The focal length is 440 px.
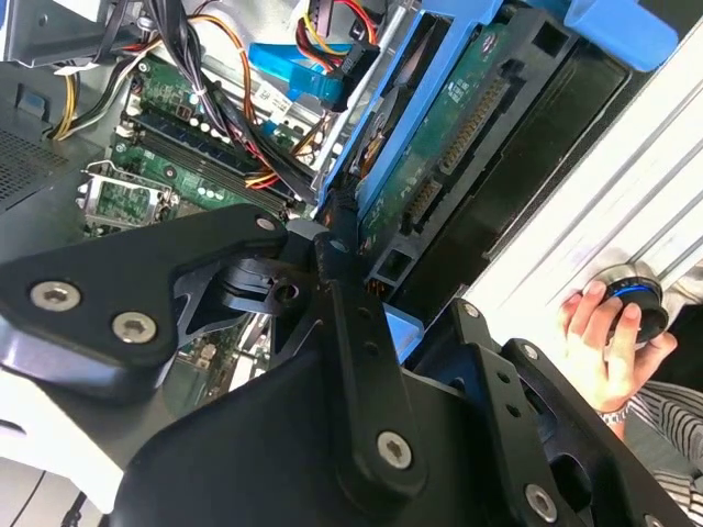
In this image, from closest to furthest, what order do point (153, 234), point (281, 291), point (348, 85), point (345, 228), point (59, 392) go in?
1. point (59, 392)
2. point (153, 234)
3. point (281, 291)
4. point (345, 228)
5. point (348, 85)

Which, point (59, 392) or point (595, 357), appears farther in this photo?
point (595, 357)

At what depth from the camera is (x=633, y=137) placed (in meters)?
0.368

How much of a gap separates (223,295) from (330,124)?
216mm

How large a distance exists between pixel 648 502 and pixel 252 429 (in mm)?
75

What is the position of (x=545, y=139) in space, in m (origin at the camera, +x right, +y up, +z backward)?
(0.045, 0.028, -0.100)

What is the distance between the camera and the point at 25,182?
0.975 feet

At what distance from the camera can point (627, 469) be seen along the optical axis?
86 mm

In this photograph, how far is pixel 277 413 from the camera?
0.067 meters

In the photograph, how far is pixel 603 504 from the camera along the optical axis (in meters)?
0.082

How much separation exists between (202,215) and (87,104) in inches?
12.97

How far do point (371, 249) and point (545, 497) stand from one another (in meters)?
0.075

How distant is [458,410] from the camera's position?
86 mm

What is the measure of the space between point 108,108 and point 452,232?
340mm

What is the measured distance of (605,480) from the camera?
0.085 meters

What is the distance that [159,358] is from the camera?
0.064m

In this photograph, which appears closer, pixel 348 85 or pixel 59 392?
pixel 59 392

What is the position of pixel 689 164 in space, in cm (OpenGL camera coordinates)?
(29.8, 8.6, -37.8)

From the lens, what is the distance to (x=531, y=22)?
0.091 m

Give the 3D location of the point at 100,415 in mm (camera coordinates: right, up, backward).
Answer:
(-36, -22, -62)

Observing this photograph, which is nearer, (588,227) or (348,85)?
(348,85)

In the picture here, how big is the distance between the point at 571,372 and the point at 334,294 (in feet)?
1.453

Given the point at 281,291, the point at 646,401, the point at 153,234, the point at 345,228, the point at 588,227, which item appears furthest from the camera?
the point at 646,401
